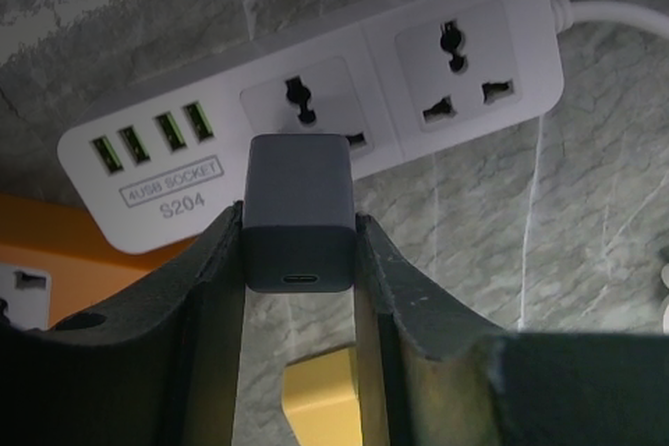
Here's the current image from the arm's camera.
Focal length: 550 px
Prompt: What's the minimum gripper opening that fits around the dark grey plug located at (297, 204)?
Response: The real width of the dark grey plug located at (297, 204) is roughly 2.6 cm.

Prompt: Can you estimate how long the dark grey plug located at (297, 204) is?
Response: The object referred to as the dark grey plug located at (297, 204) is roughly 4.1 cm long.

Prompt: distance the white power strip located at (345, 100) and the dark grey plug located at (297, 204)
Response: The estimated distance from the dark grey plug located at (297, 204) to the white power strip located at (345, 100) is 4.9 cm.

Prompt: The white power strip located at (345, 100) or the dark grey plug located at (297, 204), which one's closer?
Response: Between the white power strip located at (345, 100) and the dark grey plug located at (297, 204), the nearer to the camera turns out to be the dark grey plug.

